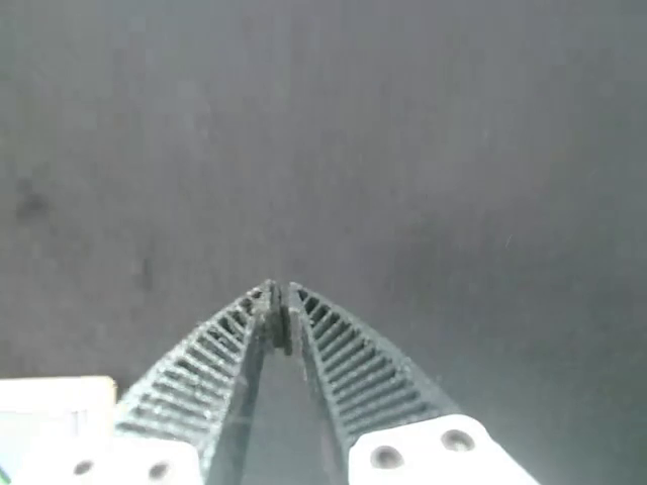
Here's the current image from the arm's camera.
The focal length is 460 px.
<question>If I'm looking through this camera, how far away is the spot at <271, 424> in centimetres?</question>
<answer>18.0 cm</answer>
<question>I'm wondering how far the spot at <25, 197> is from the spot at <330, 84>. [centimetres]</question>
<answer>13.6 cm</answer>
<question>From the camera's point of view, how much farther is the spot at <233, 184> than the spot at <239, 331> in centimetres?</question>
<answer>8.5 cm</answer>
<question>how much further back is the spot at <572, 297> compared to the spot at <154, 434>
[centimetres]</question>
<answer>10.7 cm</answer>
